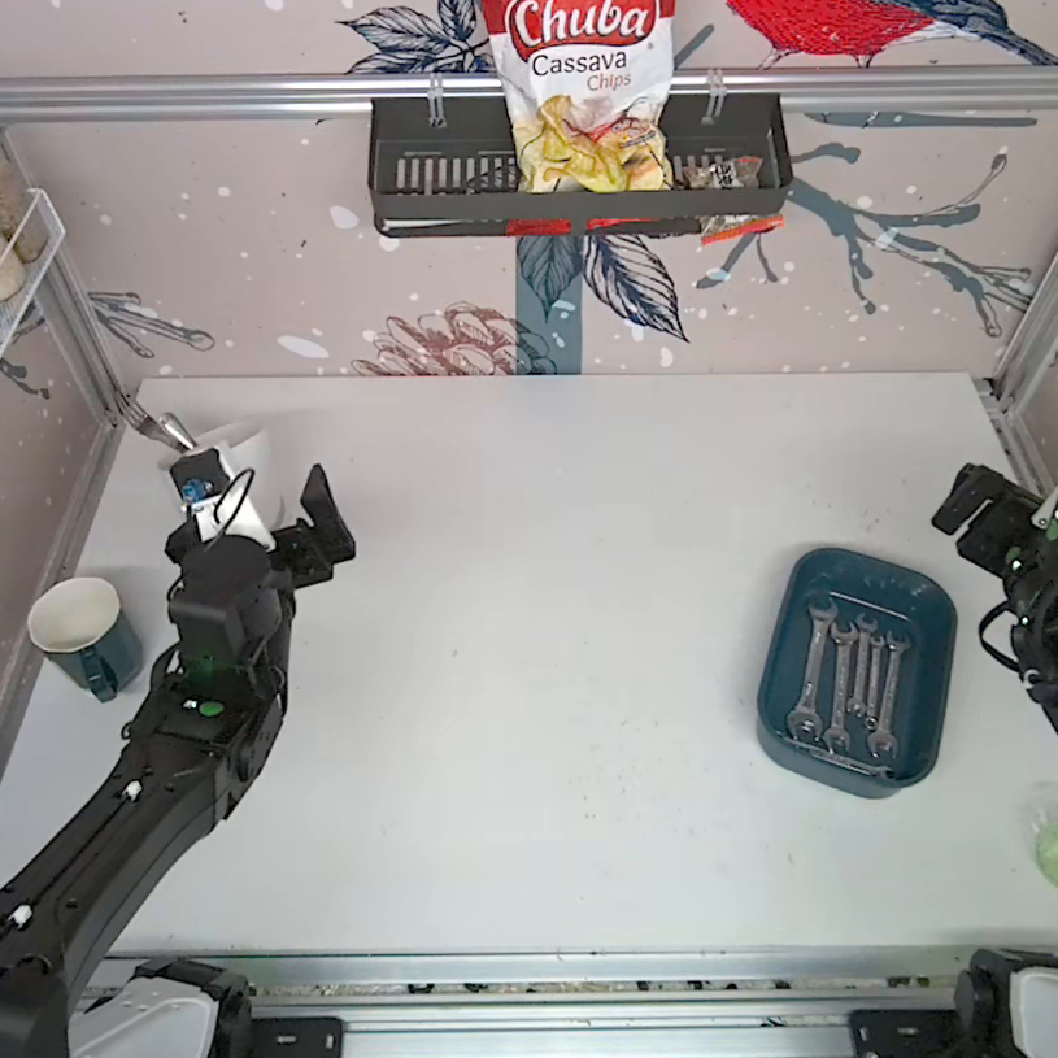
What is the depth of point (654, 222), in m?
0.920
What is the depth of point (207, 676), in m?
0.641
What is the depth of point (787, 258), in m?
1.162
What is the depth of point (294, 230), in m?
1.108
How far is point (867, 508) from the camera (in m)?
1.118
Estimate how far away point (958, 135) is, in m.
1.035
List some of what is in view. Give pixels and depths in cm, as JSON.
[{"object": "green paper cup", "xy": [78, 621], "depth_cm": 93.4}, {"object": "red Chuba cassava chips bag", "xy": [582, 22], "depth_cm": 81.6}]
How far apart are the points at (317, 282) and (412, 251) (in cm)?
12.7
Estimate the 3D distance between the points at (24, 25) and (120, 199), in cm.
20.8
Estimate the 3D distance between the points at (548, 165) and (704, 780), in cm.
60.2
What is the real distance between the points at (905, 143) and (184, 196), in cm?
81.1
